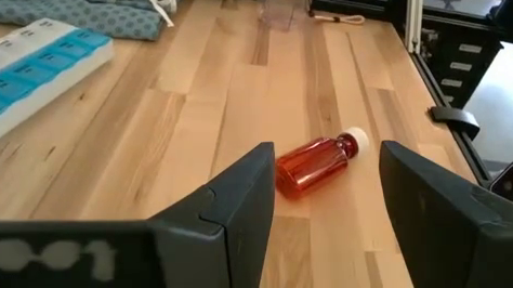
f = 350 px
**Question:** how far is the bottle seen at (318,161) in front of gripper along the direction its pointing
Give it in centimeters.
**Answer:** Approximately 18.3cm.

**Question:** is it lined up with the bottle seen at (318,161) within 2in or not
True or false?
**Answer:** False.

